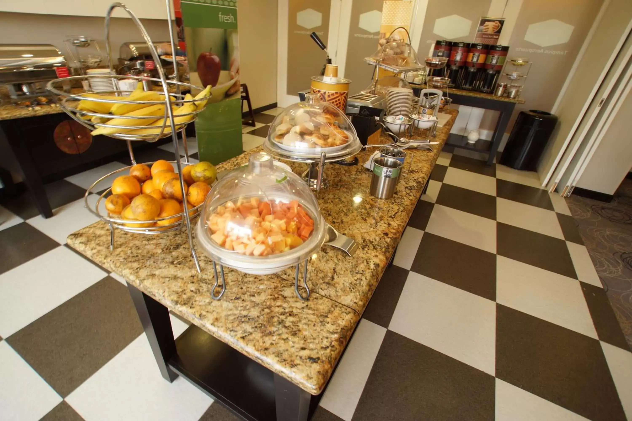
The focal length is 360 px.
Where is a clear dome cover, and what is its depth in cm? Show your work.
Location: (260, 219)
Edge pixels: (197, 225), (320, 211)
Span in pixels = √((320 − 197)² + (225 − 211)²) = 124 px
Actual span ≈ 31.4 cm
Distance = focal length × actual span / span in pixels = 360 × 31.4 / 124 = 91.2 cm
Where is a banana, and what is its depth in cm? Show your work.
Location: (132, 122)
Edge pixels: (91, 134), (164, 108)
Span in pixels = √((164 − 91)² + (134 − 108)²) = 77 px
Actual span ≈ 19.6 cm
Distance = focal length × actual span / span in pixels = 360 × 19.6 / 77 = 91.6 cm
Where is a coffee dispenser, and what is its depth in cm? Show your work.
Location: (493, 67)
Edge pixels: (485, 92), (500, 45)
Span in pixels = √((500 − 485)² + (92 − 45)²) = 49 px
Actual span ≈ 48.2 cm
Distance = focal length × actual span / span in pixels = 360 × 48.2 / 49 = 354.1 cm
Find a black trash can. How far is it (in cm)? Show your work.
Location: (528, 139)
Edge pixels: (512, 167), (545, 111)
Span in pixels = √((545 − 512)² + (167 − 111)²) = 65 px
Actual span ≈ 65.7 cm
Distance = focal length × actual span / span in pixels = 360 × 65.7 / 65 = 363.9 cm
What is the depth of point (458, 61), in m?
3.616
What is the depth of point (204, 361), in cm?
134.2
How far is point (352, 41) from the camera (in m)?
4.537
